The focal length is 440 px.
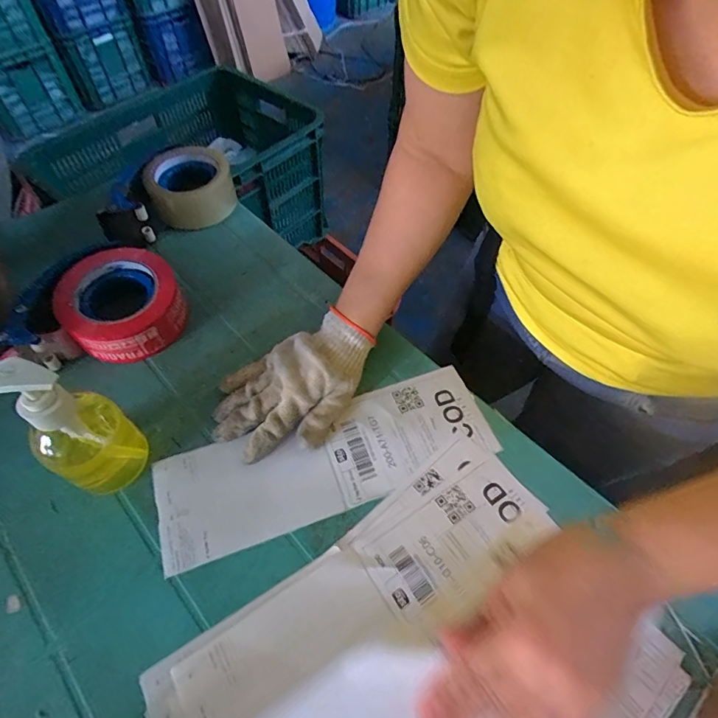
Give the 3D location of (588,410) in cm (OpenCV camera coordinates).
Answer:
(28.5, 6.4, 54.4)

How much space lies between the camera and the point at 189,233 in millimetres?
552

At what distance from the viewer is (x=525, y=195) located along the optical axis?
9.86 inches

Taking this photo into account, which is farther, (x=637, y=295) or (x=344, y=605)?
(x=344, y=605)

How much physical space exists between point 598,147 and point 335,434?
0.300 m

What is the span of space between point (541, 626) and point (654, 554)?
0.074m

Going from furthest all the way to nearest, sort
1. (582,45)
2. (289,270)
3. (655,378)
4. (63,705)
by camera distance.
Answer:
(289,270) → (655,378) → (63,705) → (582,45)

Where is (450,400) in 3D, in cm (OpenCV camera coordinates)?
(9.0, 4.1, 43.6)

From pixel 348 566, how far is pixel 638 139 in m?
0.331

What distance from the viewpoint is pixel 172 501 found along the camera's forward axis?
1.231 feet

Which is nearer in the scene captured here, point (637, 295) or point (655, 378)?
point (637, 295)

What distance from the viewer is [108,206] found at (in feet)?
1.591

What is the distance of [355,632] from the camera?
1.072 ft

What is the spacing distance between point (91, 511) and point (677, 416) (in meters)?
0.539

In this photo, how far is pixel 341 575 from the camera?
13.56 inches

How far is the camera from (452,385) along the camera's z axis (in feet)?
1.456

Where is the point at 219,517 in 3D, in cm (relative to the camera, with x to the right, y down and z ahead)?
(-11.9, 13.4, 37.3)

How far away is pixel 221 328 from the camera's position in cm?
48.0

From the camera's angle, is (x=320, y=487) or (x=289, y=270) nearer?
(x=320, y=487)

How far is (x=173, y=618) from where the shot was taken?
1.095ft

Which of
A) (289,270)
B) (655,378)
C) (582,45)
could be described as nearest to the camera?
(582,45)

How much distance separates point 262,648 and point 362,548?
9.9 centimetres

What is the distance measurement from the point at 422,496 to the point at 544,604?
0.164 m
